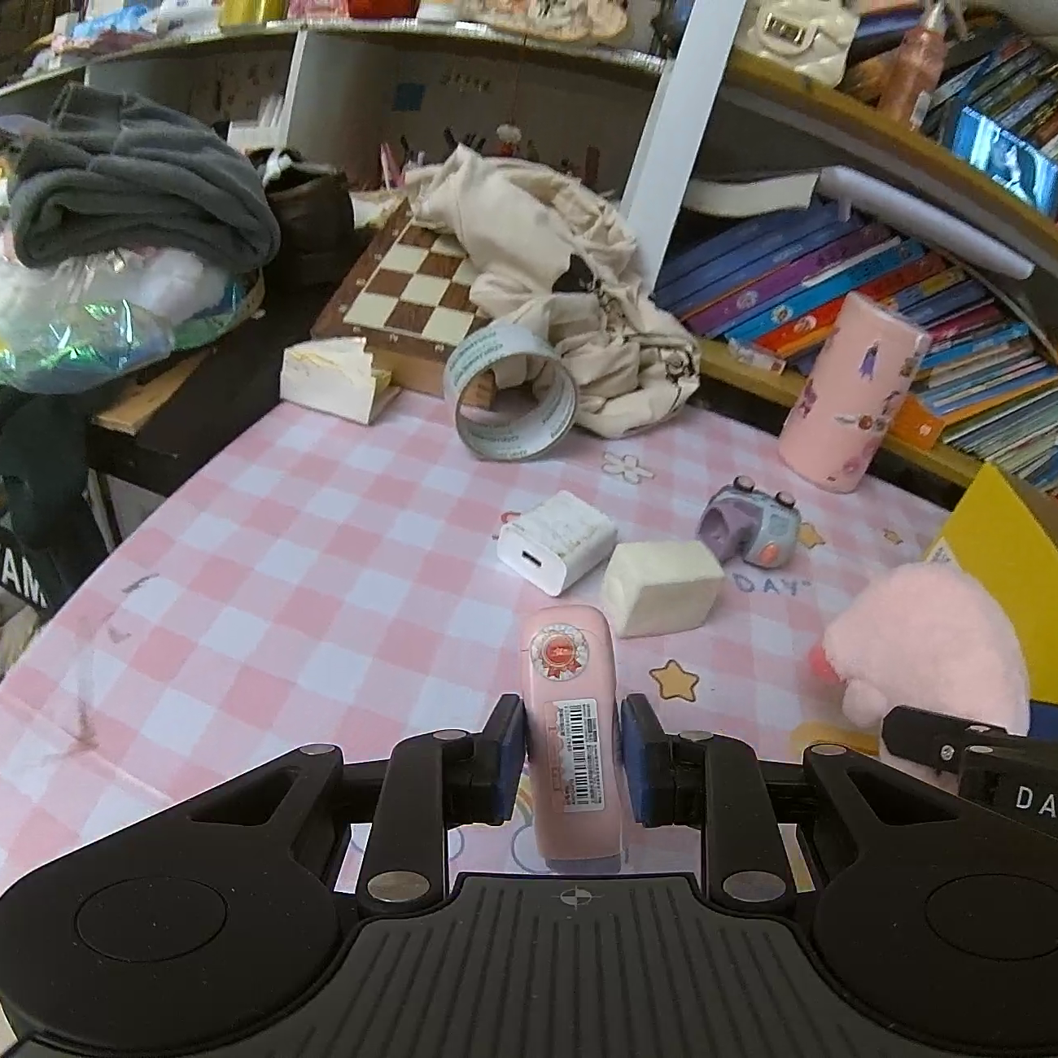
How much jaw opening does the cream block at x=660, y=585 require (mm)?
62 millimeters
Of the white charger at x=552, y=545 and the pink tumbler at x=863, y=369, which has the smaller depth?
The white charger
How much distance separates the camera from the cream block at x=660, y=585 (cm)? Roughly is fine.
29 centimeters
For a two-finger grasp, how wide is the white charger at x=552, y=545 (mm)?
57 millimeters
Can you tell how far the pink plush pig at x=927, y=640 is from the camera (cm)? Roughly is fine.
21 centimeters
